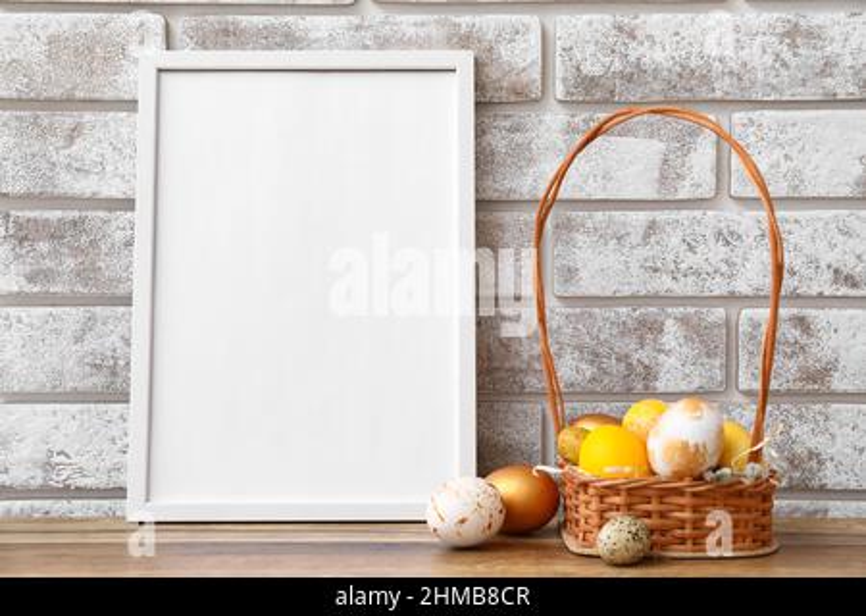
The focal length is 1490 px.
From the image, estimate how long the brick seen at 395,31 really is. Reply in plain English. -> The span of the brick seen at 395,31 along its longest direction is 10.1 in.
i wonder if the orange egg seen at 526,497 is wider than 3 in -> Nope
What would a ruler say the wicker basket seen at 659,495 is, lengthwise? Reply in plain English. -> Taking its longest dimension, the wicker basket seen at 659,495 measures about 11.0 in.
how wide would u say the easter egg seen at 686,439 is
Reply in plain English. -> The span of the easter egg seen at 686,439 from edge to edge is 1.8 in.
Please work out how wide the wicker basket seen at 659,495 is. Reply in plain English. -> The breadth of the wicker basket seen at 659,495 is about 5.1 in.
i need the depth for the orange egg seen at 526,497
Reply in plain English. -> The orange egg seen at 526,497 appears at a camera distance of 38.7 in.
